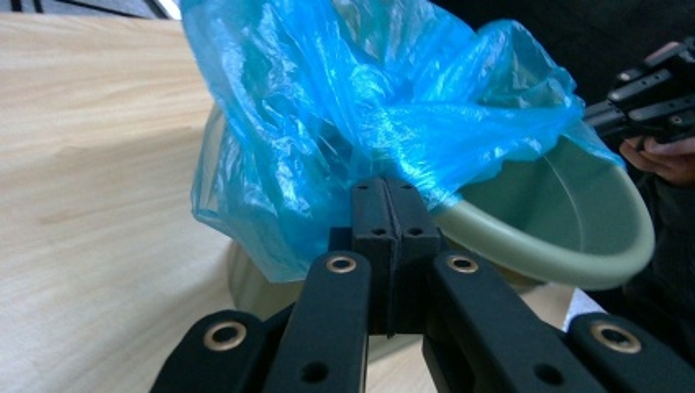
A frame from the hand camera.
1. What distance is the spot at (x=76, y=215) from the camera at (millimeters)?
251 mm
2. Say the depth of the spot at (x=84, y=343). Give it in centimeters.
20.7 cm
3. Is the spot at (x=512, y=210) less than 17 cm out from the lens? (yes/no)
no
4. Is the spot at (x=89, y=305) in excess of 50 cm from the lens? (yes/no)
no
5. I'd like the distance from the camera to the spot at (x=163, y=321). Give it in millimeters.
232 mm
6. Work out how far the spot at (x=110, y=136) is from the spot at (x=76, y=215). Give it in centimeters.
8.6 cm
